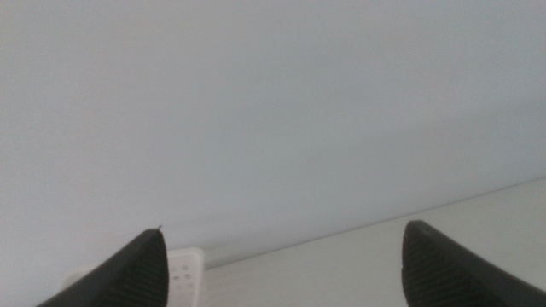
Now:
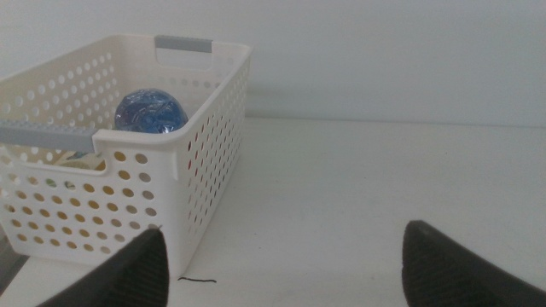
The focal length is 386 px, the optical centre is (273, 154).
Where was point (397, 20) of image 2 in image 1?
[329, 156]
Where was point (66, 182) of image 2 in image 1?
out of view
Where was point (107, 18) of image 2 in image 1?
[62, 235]
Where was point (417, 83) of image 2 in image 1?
[362, 192]
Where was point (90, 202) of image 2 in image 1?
out of view
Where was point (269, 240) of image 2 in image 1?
out of view
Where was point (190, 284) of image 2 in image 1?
out of view
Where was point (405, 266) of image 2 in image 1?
on the gripper
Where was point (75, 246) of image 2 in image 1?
out of view
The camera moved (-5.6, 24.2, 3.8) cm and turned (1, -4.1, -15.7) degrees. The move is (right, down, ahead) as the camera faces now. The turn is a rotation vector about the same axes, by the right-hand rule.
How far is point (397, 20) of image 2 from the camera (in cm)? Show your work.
Match in image 1: (329, 156)
Lens distortion: small
With the camera's turn undone = (329, 156) rotated by (-1, 4.1, 15.7) degrees = (354, 182)
Parallax in y = 182 - 20 = 162 px
Pixels from centre = 182 - 154 = 28 px
Depth = (focal length · move down - pixels from centre · move ahead) / parallax = (386 · 24.2 - 28 · 3.8) / 162 = (9341.2 - 106.4) / 162 = 9234.8 / 162 = 57.0 cm
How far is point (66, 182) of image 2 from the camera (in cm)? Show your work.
Match in image 1: out of view, so can't triangulate
Estimated depth ≈ 28.9 cm
